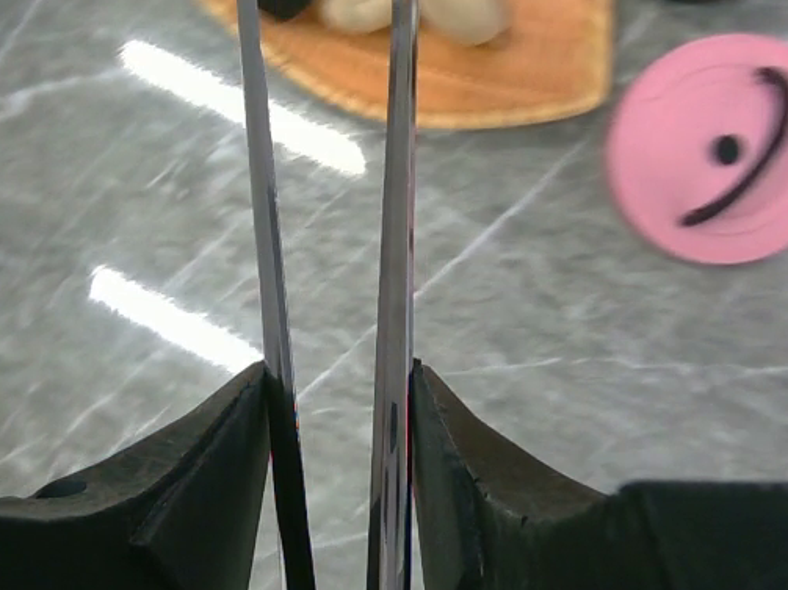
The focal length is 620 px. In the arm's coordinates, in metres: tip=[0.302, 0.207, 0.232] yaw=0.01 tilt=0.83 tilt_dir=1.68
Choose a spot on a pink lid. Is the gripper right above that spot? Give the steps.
Pink lid: pixel (730, 111)
Spot straight below the gripper: (396, 311)
Gap right in the image ≈ 0.180 m
Gap up in the image ≈ 0.110 m
Image right, in the arm's axes = (cos(yaw), sin(yaw)) = (cos(0.01), sin(0.01)) = (1.000, 0.010)
Image up, in the arm's axes = (-sin(yaw), cos(yaw)) = (-0.010, 1.000)
Move = gap right * image right + gap up * image up = 0.180 * (1.000, 0.010) + 0.110 * (-0.010, 1.000) = (0.179, 0.112) m
Goal = tip + move = (0.302, 0.207) + (0.179, 0.112) = (0.481, 0.319) m
Length of the move = sqrt(0.179^2 + 0.112^2) = 0.211 m
Lined up (within 0.02 m)? 0.211 >= 0.02, so no
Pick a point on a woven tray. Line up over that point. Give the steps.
Woven tray: pixel (549, 75)
Spot straight below the gripper: (396, 311)
Gap right in the image ≈ 0.082 m
Gap up in the image ≈ 0.128 m
Image right, in the arm's axes = (cos(yaw), sin(yaw)) = (cos(0.01), sin(0.01)) = (1.000, 0.010)
Image up, in the arm's axes = (-sin(yaw), cos(yaw)) = (-0.010, 1.000)
Move = gap right * image right + gap up * image up = 0.082 * (1.000, 0.010) + 0.128 * (-0.010, 1.000) = (0.081, 0.129) m
Goal = tip + move = (0.302, 0.207) + (0.081, 0.129) = (0.383, 0.336) m
Length of the move = sqrt(0.081^2 + 0.129^2) = 0.152 m
Lined up already (within 0.02 m)? 0.152 >= 0.02, so no
